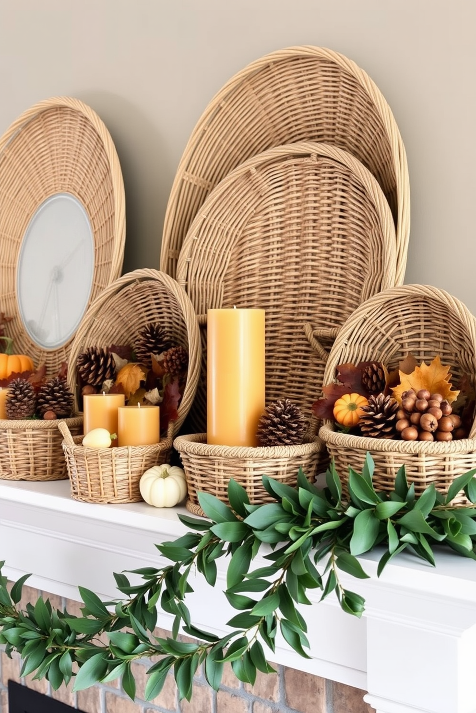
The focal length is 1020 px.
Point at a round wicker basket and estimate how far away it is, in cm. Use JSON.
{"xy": [287, 119], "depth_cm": 143.8}
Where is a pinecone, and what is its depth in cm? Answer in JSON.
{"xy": [281, 424], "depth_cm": 123.6}
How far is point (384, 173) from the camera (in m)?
1.351
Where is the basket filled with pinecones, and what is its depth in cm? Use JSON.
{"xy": [136, 369], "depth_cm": 143.6}
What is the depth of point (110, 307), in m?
1.519
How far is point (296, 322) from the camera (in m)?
1.407
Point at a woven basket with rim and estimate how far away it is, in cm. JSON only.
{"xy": [289, 274], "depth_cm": 141.6}
